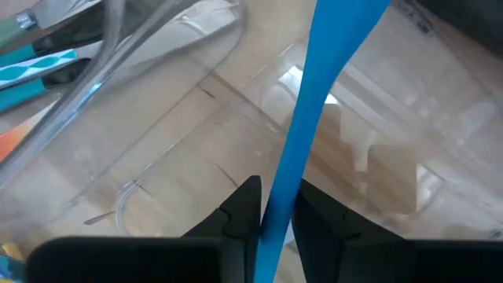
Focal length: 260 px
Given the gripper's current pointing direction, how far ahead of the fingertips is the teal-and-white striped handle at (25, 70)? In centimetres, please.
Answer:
About 8.5 centimetres
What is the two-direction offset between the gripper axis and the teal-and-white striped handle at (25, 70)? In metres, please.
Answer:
Left by 0.166 metres and up by 0.041 metres
